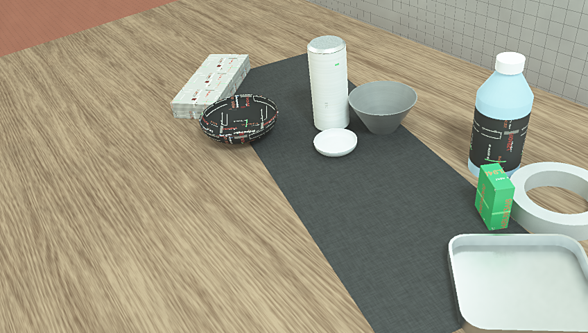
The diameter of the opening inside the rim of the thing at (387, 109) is 4 inches.
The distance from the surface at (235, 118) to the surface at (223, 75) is 5 inches.
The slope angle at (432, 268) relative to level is 0 degrees.
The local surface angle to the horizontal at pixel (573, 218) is 0 degrees.
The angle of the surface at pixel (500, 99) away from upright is 31 degrees.
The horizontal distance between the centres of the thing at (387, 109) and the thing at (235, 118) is 8 inches.
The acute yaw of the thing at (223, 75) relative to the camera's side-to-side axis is 76 degrees.
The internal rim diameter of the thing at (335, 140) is 2 inches.
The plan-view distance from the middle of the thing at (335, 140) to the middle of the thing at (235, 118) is 6 inches.
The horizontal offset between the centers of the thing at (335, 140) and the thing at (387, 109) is 3 inches.
